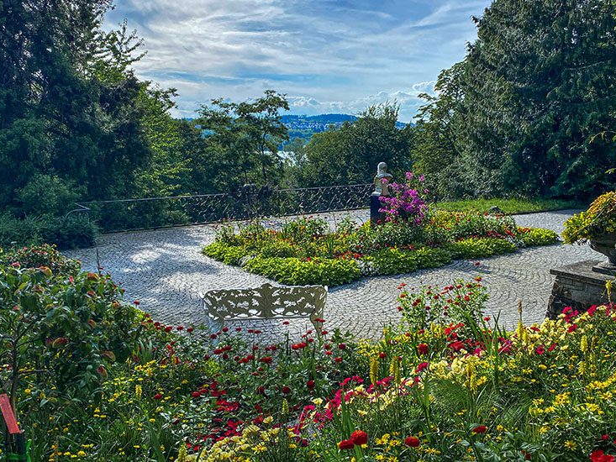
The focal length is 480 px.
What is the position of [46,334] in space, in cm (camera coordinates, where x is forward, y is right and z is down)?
(241, -132, 52)

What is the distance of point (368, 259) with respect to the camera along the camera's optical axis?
8512mm

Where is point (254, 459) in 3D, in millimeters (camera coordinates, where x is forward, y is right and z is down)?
(2412, -271, 1151)

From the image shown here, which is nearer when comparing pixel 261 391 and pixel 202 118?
pixel 261 391

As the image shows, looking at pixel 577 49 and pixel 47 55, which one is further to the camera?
pixel 577 49

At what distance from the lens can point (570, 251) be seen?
962 cm

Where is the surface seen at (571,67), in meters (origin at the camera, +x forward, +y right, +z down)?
(17.10, 9.29, -5.76)

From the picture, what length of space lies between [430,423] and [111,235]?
12.2 metres

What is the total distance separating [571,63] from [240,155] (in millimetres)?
14680

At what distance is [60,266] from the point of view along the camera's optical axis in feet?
20.9

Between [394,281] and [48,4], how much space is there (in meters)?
12.8

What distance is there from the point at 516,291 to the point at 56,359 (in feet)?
20.7

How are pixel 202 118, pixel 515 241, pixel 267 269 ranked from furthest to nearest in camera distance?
1. pixel 202 118
2. pixel 515 241
3. pixel 267 269

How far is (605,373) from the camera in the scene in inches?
115

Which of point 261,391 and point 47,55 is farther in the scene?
point 47,55

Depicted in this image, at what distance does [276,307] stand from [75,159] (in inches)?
460

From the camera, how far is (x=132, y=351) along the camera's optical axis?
269 cm

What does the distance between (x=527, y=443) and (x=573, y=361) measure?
130 cm

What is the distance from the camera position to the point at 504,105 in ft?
60.1

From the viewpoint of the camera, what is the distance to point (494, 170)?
18992 mm

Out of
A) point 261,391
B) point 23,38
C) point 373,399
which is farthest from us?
point 23,38

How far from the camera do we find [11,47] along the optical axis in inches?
517

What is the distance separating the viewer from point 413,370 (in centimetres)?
330
